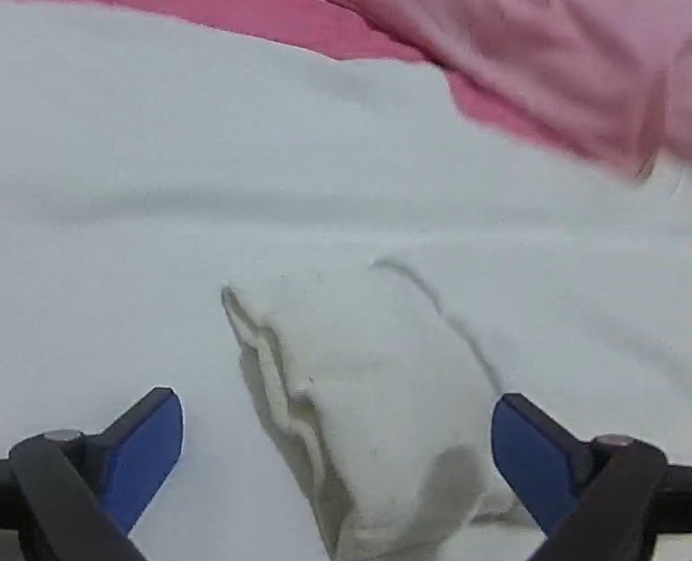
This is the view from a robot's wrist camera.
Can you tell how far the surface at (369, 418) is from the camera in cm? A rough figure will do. 17 centimetres
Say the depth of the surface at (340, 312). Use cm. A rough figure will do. 19 centimetres
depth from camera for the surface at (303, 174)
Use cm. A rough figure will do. 23 centimetres
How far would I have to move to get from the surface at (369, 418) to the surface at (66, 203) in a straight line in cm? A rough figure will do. 10 centimetres
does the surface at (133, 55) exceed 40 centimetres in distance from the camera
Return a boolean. false
